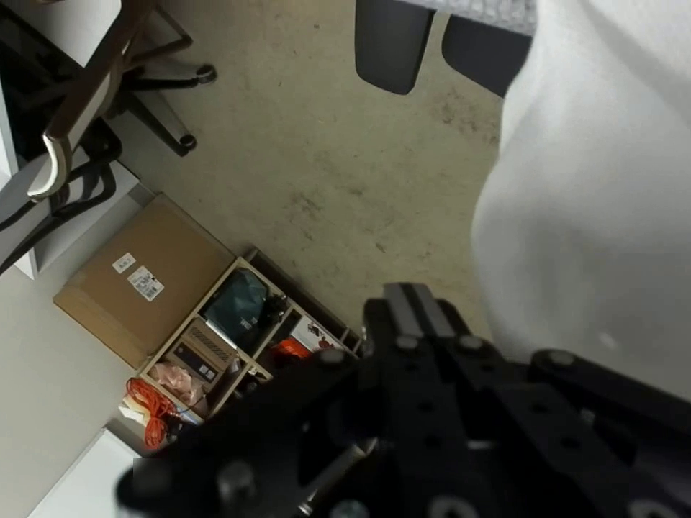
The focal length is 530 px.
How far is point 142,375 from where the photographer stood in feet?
6.49

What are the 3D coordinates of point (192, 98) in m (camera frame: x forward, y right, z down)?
(1.873, -0.553, -0.579)

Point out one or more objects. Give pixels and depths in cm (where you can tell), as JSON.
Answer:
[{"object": "cardboard box", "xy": [148, 280], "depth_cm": 220.1}, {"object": "towel", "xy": [631, 215]}]

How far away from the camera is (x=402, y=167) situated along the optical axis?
1.63 meters

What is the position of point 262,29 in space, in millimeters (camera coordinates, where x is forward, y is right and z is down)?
(1520, -242, -668)

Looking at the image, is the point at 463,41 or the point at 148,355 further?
the point at 148,355

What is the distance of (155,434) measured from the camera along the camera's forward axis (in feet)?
6.64

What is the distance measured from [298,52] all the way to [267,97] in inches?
8.97

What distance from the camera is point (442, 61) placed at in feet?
4.33

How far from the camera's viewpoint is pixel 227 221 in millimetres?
2385

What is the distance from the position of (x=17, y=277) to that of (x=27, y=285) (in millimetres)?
50

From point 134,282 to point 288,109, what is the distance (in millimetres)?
1031

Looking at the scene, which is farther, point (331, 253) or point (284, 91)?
point (331, 253)

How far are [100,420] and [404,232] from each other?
1.42 m

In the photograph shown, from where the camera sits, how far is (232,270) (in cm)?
235.5

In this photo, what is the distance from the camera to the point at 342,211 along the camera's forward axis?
192.5 centimetres

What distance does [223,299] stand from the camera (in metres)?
2.30

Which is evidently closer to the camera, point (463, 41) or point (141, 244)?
point (463, 41)
